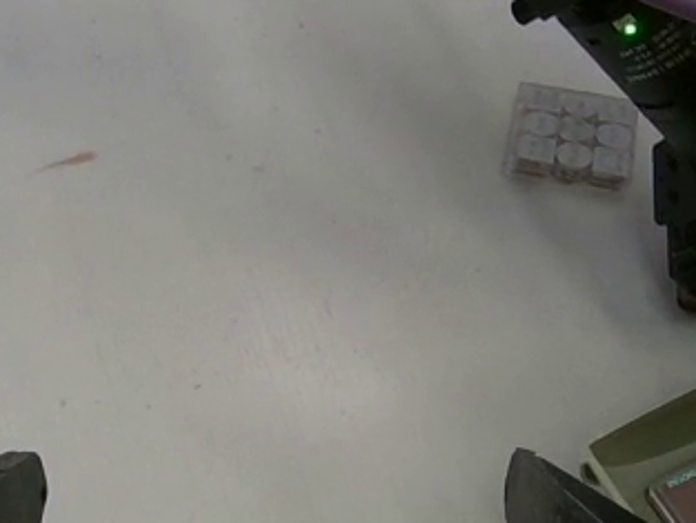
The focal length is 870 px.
straight-line distance the spot at pixel (145, 23) to the olive tray at (643, 441) (mm): 419
the olive tray at (643, 441) camera range (mm): 325
depth reading for the spot at pixel (223, 403) (mm): 414
the spot at pixel (559, 484)–the spot at pixel (219, 303) distance (mm): 340
d_depth(the spot at pixel (605, 47), the spot at pixel (559, 484)) (mm): 212
the spot at pixel (496, 38) range from camera (mm): 580
farther object (the spot at pixel (145, 23) | the spot at pixel (219, 303)): spot at pixel (145, 23)
viewer distance to the spot at pixel (436, 190) (mm): 500
